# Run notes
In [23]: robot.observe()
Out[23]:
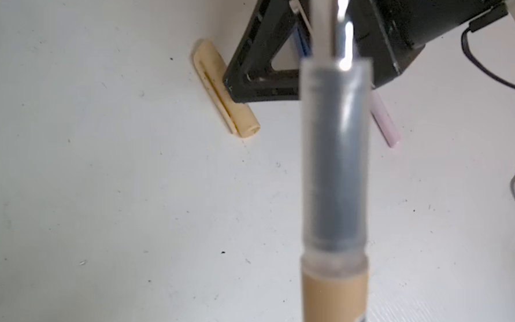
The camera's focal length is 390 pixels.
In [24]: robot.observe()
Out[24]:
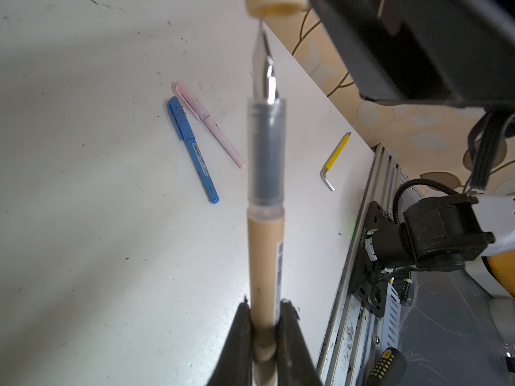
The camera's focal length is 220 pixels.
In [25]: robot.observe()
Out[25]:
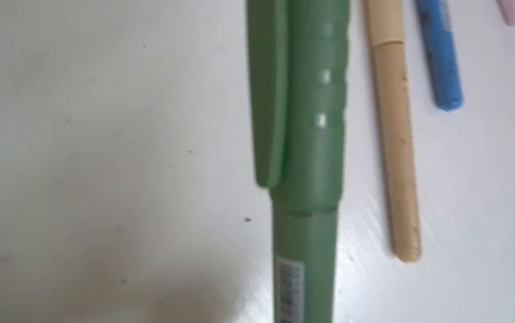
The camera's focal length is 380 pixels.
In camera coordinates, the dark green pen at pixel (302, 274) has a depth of 6.1cm.
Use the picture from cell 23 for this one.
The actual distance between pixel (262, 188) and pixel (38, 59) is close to 12.6cm.
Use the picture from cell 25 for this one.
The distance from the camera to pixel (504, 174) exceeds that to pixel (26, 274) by 6.4cm.
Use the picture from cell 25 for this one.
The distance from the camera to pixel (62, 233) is 11.0cm.
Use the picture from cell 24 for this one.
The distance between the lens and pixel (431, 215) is 27.8cm.
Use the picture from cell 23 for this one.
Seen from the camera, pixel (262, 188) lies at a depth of 24.6cm.
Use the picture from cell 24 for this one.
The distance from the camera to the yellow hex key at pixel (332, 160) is 41.5cm.
